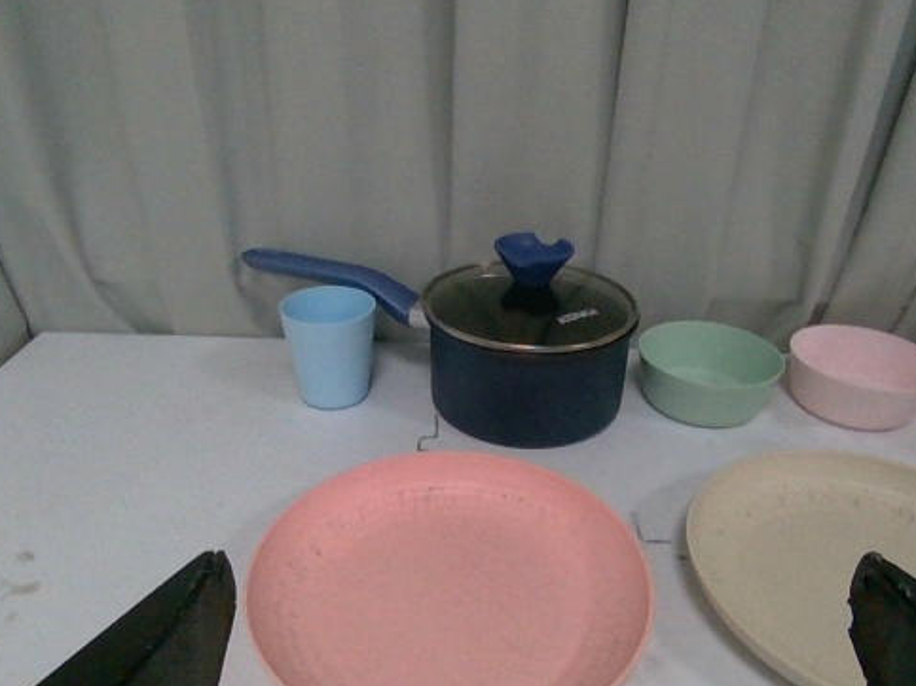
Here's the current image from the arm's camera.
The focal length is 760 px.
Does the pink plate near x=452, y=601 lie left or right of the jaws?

left

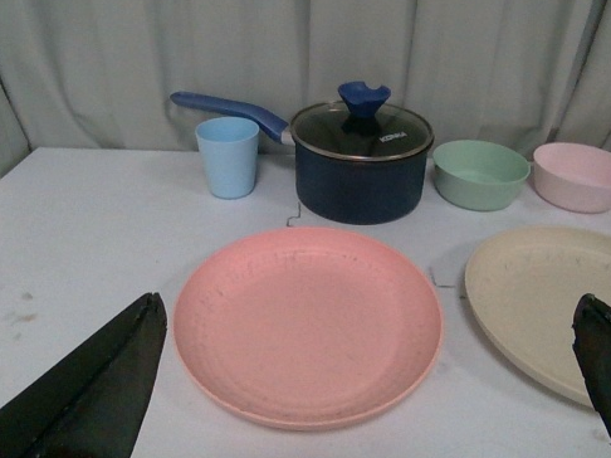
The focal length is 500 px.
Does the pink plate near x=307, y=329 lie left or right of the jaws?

left

